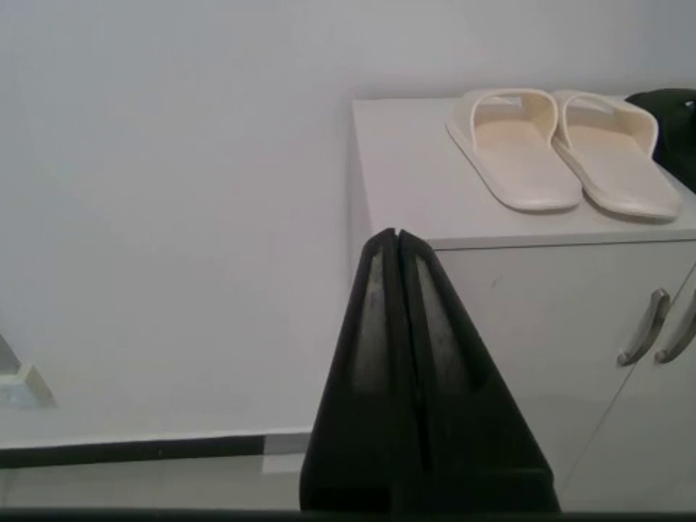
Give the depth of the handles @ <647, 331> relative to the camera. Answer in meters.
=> 0.374 m.
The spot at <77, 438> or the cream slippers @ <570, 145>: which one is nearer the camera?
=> The cream slippers @ <570, 145>.
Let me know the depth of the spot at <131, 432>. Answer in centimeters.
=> It's about 83.4 cm away.
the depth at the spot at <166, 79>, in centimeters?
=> Close to 49.1 cm.
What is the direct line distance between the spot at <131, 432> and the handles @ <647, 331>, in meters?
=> That's roughly 0.814 m.
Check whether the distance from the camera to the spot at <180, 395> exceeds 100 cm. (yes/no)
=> No
